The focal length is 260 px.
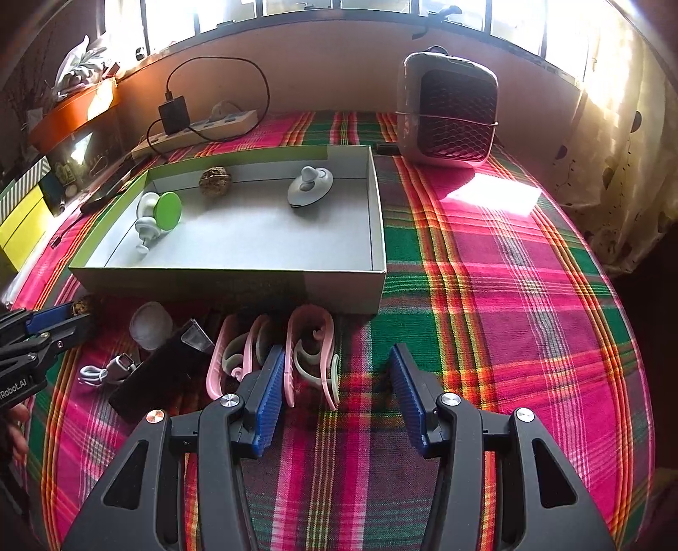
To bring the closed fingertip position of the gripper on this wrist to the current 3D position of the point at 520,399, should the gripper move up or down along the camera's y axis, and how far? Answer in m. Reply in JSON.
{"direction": "down", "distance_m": 0.025}

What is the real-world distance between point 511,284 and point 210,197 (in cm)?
25.7

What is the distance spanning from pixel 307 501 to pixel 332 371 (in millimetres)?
62

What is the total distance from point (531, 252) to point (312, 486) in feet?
0.743

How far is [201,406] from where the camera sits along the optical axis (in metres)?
0.108

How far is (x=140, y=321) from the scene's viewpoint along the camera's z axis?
0.118m

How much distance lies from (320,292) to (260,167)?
15.8 cm

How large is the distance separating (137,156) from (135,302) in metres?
0.395

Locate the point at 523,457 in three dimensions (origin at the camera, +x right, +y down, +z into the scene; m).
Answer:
(0.050, 0.047, 0.045)

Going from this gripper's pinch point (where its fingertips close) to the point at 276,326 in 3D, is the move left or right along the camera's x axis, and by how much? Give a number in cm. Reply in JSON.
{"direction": "left", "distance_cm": 3.2}

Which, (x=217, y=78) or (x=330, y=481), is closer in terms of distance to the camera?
(x=330, y=481)

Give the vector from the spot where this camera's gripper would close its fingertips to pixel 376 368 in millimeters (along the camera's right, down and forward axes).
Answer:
(18, 5, -7)

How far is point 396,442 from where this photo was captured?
0.099 m

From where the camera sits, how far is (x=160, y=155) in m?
0.342

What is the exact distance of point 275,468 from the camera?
0.092 meters

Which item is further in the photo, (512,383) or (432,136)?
(432,136)

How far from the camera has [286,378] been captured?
10.4 cm

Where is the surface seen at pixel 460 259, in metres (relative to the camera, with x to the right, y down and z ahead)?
(0.087, -0.017, 0.169)

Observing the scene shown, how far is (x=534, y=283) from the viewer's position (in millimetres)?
154

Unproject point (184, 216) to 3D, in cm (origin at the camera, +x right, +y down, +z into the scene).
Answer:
(-13.9, -6.2, 20.4)

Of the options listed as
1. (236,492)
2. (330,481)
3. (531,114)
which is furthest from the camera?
(531,114)

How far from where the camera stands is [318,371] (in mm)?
111

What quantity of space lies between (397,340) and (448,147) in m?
0.216

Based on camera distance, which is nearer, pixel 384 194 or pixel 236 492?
pixel 236 492

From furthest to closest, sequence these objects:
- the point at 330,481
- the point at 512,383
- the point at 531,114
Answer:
the point at 531,114 > the point at 512,383 > the point at 330,481

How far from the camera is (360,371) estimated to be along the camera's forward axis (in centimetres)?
12.2

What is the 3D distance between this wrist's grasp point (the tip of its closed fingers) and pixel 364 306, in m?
0.029
